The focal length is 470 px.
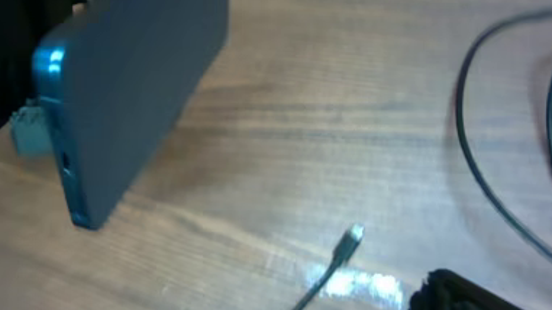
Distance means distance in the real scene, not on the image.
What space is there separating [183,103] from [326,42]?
0.705ft

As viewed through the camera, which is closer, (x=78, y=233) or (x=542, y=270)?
(x=542, y=270)

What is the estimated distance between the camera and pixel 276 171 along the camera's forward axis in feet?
1.24

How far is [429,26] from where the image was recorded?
390 mm

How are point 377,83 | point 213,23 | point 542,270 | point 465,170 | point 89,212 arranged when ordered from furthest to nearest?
point 377,83
point 465,170
point 542,270
point 213,23
point 89,212

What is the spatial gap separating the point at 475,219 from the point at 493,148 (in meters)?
0.05

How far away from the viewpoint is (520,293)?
0.33 meters

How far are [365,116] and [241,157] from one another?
0.334 ft

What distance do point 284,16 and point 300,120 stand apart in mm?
100

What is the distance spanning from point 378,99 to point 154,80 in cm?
24.0

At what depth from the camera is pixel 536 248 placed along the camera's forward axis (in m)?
0.34

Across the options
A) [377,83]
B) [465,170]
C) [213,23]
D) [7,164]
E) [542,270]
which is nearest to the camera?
[213,23]

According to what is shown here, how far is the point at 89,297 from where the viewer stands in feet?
1.22

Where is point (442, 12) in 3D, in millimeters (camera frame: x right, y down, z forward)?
(130, -115, 392)

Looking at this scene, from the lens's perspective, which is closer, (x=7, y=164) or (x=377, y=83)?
(x=377, y=83)

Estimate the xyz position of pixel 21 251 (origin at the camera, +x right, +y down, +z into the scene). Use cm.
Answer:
(-22.5, 8.6, 39.1)

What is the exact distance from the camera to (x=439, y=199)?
353 millimetres

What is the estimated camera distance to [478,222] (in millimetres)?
345

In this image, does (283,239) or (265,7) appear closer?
(283,239)

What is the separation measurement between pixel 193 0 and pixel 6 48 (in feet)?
0.29

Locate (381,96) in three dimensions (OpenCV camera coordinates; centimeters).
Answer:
(8.0, -4.6, 38.0)

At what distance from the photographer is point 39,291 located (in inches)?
14.89

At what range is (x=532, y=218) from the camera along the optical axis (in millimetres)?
341
